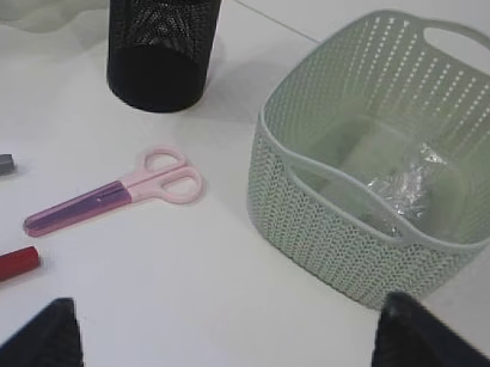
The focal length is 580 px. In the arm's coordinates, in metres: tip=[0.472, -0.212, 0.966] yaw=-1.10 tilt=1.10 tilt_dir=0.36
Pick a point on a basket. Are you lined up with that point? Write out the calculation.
Basket: pixel (326, 210)
Spot straight below the gripper: below the picture
Gap right in the picture ≈ 0.090 m
Gap up in the picture ≈ 0.133 m
Picture right, in the arm's axes = (cos(yaw), sin(yaw)) = (cos(-1.10), sin(-1.10)) = (0.454, -0.891)
Picture up, in the arm's axes = (-sin(yaw), cos(yaw)) = (0.891, 0.454)
Move = gap right × picture right + gap up × picture up = 0.090 × (0.454, -0.891) + 0.133 × (0.891, 0.454) = (0.159, -0.020) m
New position = tip + move = (0.472, -0.212) + (0.159, -0.020) = (0.631, -0.232) m
Distance to move = √(0.159² + (-0.020)²) = 0.160 m
Lined up (within 0.02 m)? 0.160 ≥ 0.02, so no
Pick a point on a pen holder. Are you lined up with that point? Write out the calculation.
Pen holder: pixel (164, 20)
Spot straight below the gripper: below the picture
Gap right in the picture ≈ -0.006 m
Gap up in the picture ≈ 0.279 m
Picture right, in the arm's axes = (cos(yaw), sin(yaw)) = (cos(-1.10), sin(-1.10)) = (0.454, -0.891)
Picture up, in the arm's axes = (-sin(yaw), cos(yaw)) = (0.891, 0.454)
Move = gap right × picture right + gap up × picture up = -0.006 × (0.454, -0.891) + 0.279 × (0.891, 0.454) = (0.246, 0.132) m
New position = tip + move = (0.472, -0.212) + (0.246, 0.132) = (0.718, -0.080) m
Distance to move = √(0.246² + 0.132²) = 0.279 m
Lined up (within 0.02 m)? 0.279 ≥ 0.02, so no
